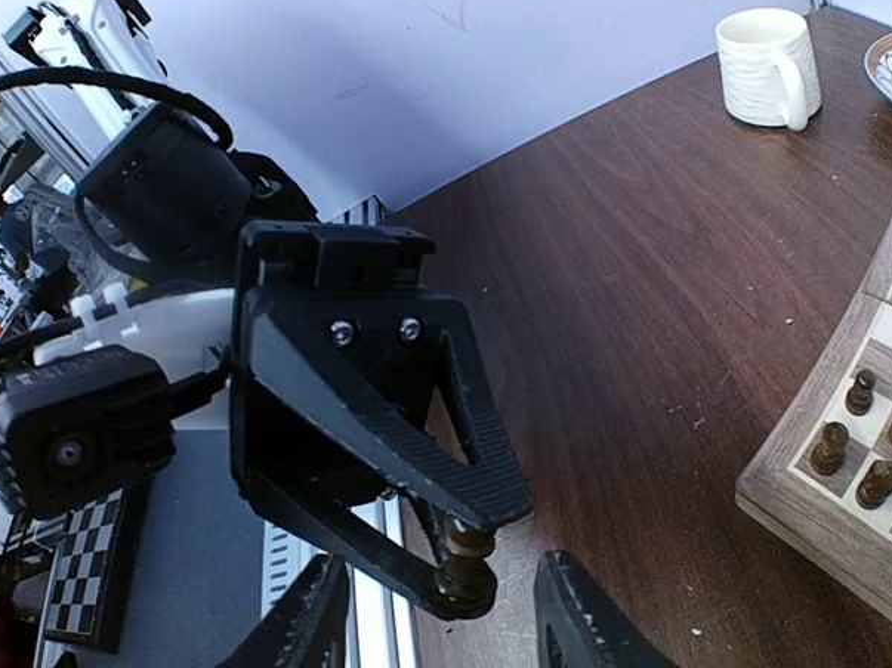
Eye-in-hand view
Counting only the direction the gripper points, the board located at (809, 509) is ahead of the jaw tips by 2.5 in.
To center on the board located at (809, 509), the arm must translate right.
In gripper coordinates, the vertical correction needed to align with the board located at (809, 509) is 2.8 in down.
